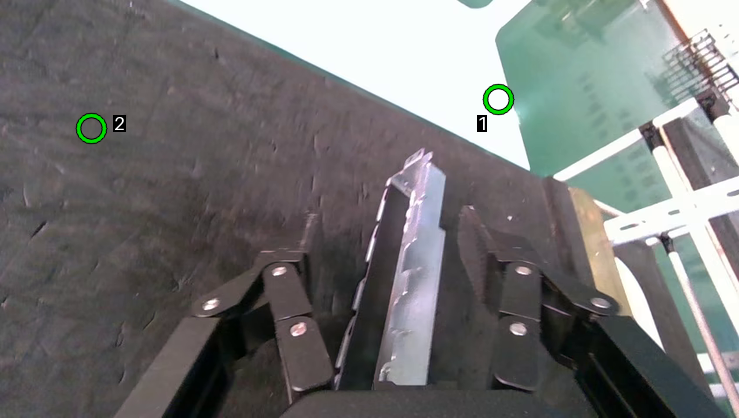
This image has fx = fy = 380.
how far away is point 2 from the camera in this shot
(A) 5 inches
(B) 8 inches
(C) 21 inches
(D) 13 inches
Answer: A
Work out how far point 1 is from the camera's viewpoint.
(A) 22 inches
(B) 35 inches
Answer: A
